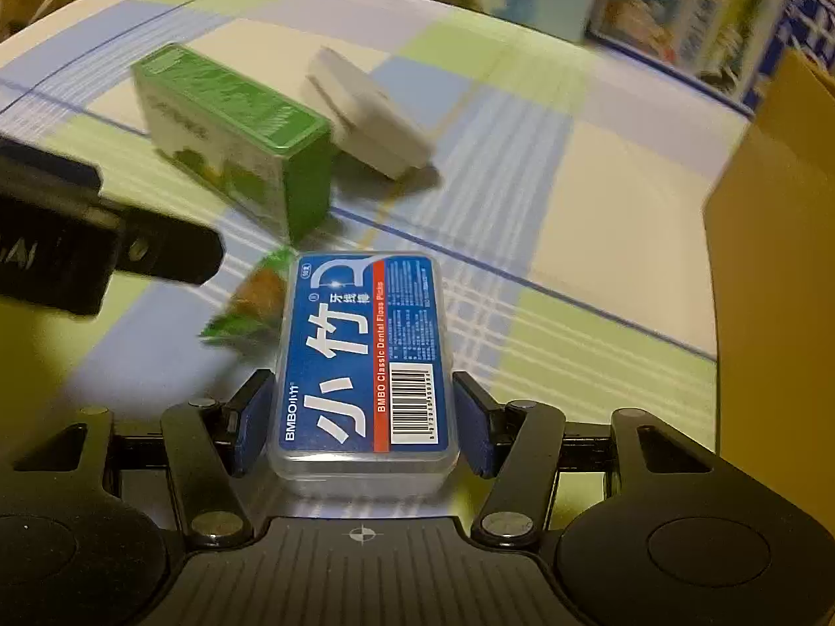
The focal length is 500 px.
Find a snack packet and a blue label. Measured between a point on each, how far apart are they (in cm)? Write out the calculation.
Snack packet: pixel (254, 308), depth ≈ 17.7 cm
Blue label: pixel (364, 365), depth ≈ 13.1 cm
Offset across the image ≈ 4.1 cm
Depth offset = 17.7 − 13.1 = 4.6 cm
Straight-line distance = √(offset across the image² + depth offset²) = √(4.1² + 4.6²) = 6.2 cm
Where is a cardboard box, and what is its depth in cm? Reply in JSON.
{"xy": [775, 383], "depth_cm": 13.8}
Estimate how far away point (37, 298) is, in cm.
8.4
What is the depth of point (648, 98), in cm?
36.8
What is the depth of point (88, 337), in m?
0.17
